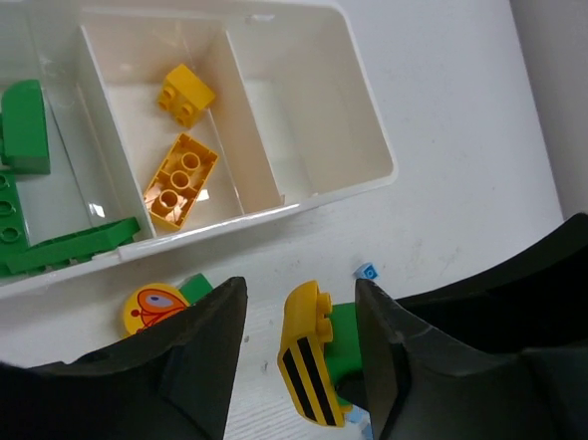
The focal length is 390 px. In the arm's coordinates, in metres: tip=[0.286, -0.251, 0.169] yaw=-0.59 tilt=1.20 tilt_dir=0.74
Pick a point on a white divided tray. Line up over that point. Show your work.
White divided tray: pixel (291, 124)
Where the gripper would land: (193, 312)
Gap right in the image ≈ 0.073 m
Gap up in the image ≈ 0.172 m
Image right, in the arm's axes = (cos(yaw), sin(yaw)) = (cos(-0.59), sin(-0.59)) = (0.831, -0.556)
Image up, in the arm's axes = (-sin(yaw), cos(yaw)) = (0.556, 0.831)
Move = gap right * image right + gap up * image up = 0.073 * (0.831, -0.556) + 0.172 * (0.556, 0.831) = (0.156, 0.102) m
Target = tip + move = (0.286, -0.251) + (0.156, 0.102) = (0.442, -0.149) m
Distance to move = sqrt(0.156^2 + 0.102^2) = 0.186 m
Lined up before moving (within 0.02 m)? 0.186 >= 0.02, so no
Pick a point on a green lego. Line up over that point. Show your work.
Green lego: pixel (25, 143)
Where the gripper would land: (193, 312)
Gap right in the image ≈ -0.110 m
Gap up in the image ≈ 0.087 m
Image right, in the arm's axes = (cos(yaw), sin(yaw)) = (cos(-0.59), sin(-0.59)) = (0.831, -0.556)
Image up, in the arm's axes = (-sin(yaw), cos(yaw)) = (0.556, 0.831)
Move = gap right * image right + gap up * image up = -0.110 * (0.831, -0.556) + 0.087 * (0.556, 0.831) = (-0.043, 0.133) m
Target = tip + move = (0.286, -0.251) + (-0.043, 0.133) = (0.243, -0.118) m
Distance to move = sqrt((-0.043)^2 + 0.133^2) = 0.140 m
Lined up before moving (within 0.02 m)? 0.140 >= 0.02, so no
